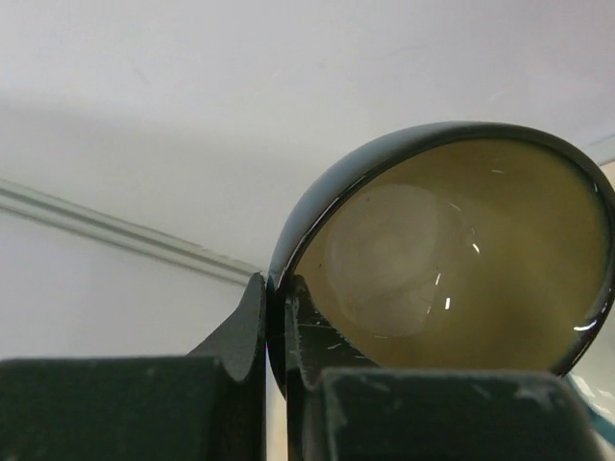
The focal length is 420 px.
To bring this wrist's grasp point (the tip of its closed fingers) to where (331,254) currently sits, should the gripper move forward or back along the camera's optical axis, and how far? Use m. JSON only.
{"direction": "forward", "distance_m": 0.021}

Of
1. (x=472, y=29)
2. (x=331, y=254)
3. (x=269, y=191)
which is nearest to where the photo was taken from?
(x=331, y=254)

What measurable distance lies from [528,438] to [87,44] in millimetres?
371

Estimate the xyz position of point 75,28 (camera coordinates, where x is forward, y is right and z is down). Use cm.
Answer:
(29.8, -17.4, -15.2)

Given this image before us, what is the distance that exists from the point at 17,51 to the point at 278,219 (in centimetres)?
32.1

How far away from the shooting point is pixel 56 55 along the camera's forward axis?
1.049ft

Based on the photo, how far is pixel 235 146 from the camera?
411mm

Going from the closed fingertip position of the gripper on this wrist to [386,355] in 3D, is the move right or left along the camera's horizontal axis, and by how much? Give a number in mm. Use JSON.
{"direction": "right", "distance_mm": 42}

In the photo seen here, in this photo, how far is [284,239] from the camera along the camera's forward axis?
12.6 centimetres

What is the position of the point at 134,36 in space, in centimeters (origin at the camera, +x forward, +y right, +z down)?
(29.9, -12.9, -14.5)

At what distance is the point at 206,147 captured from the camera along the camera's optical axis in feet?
1.361

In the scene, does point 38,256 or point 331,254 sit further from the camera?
point 38,256

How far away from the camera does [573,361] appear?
16.3 cm

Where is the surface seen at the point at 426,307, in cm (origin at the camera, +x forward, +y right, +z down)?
(18.1, 5.0, 3.3)

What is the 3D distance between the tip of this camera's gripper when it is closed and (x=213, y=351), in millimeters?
70

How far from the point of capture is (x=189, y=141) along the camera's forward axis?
0.407m

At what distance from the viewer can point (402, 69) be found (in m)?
0.313

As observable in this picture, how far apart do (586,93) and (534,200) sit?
0.230m

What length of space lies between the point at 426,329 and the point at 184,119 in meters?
0.297

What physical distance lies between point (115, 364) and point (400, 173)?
0.468ft

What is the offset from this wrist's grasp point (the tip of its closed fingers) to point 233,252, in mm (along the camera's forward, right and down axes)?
(478, -102, 13)

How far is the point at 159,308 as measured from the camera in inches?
22.54

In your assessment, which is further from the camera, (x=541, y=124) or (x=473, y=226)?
(x=541, y=124)

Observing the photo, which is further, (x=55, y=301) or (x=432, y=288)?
(x=55, y=301)

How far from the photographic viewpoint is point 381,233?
0.569 ft

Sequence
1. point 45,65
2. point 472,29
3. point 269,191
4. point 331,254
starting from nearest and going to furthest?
point 331,254
point 472,29
point 45,65
point 269,191
